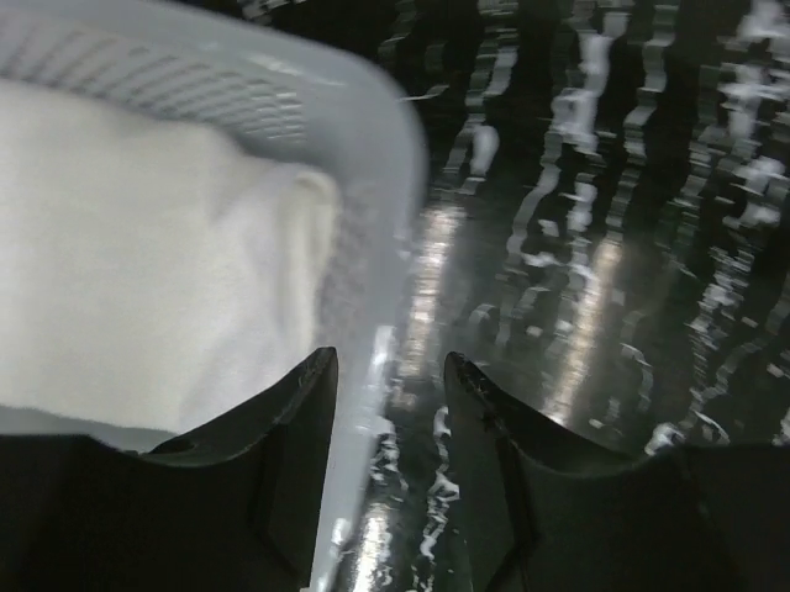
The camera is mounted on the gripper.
**What is the depth value of the white towel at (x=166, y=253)?
a: 25 centimetres b: 53 centimetres**
a

**How far apart are the fingertips and the basket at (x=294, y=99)?
a: 11 centimetres b: 6 centimetres**
a

**From the wrist camera view, is the white towel on the gripper's left side?
a: Yes b: No**
a

